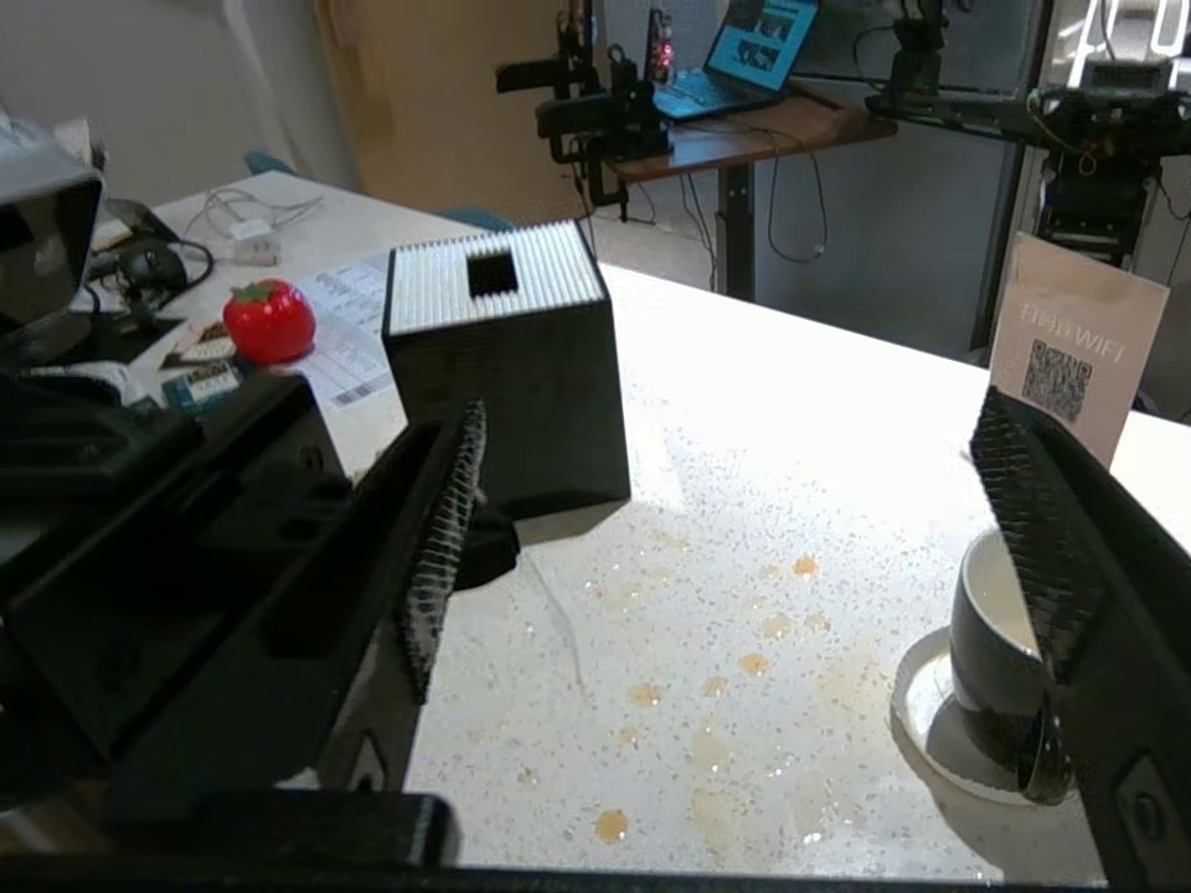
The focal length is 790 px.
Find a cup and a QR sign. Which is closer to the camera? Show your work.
Cup: pixel (999, 677), depth ≈ 33.5 cm
QR sign: pixel (1060, 373), depth ≈ 49.2 cm
Depths: 33.5 < 49.2
Answer: cup
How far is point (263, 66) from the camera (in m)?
2.10
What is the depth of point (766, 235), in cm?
186.9
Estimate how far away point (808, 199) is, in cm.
175.7
